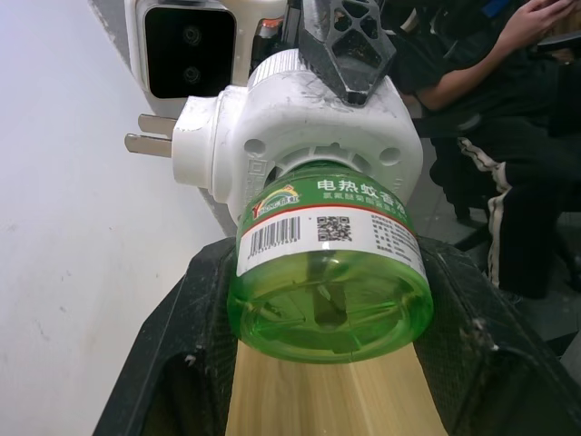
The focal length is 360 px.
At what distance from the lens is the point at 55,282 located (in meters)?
0.30

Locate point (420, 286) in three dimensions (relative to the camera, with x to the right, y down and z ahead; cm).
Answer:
(2.5, 1.3, 6.8)

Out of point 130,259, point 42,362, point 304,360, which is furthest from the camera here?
point 130,259

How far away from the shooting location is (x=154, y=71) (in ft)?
0.49

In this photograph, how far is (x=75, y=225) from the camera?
34.7 cm

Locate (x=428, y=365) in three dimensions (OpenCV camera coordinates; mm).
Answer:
(29, 31, 75)

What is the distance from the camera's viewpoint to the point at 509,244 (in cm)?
91.3

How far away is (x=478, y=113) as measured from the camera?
93.6 centimetres

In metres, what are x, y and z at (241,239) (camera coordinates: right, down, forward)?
(-0.010, 0.005, 0.076)

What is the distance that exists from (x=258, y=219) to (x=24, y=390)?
0.27 m

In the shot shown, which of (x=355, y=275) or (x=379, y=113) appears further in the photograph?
(x=379, y=113)

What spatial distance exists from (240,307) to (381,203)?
0.04m

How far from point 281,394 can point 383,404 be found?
10.4 centimetres

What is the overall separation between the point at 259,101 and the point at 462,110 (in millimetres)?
996

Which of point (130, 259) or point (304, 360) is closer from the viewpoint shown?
point (304, 360)

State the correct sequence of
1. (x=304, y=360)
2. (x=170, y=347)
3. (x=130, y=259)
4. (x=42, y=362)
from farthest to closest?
(x=130, y=259), (x=42, y=362), (x=304, y=360), (x=170, y=347)

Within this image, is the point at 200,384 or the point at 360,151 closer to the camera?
the point at 200,384

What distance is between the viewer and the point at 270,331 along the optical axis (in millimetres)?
76

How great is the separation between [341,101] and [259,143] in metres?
0.02

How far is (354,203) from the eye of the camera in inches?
2.75

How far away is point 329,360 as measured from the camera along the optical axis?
82 mm

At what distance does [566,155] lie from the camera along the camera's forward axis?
88.5 cm

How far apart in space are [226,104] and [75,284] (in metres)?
0.29
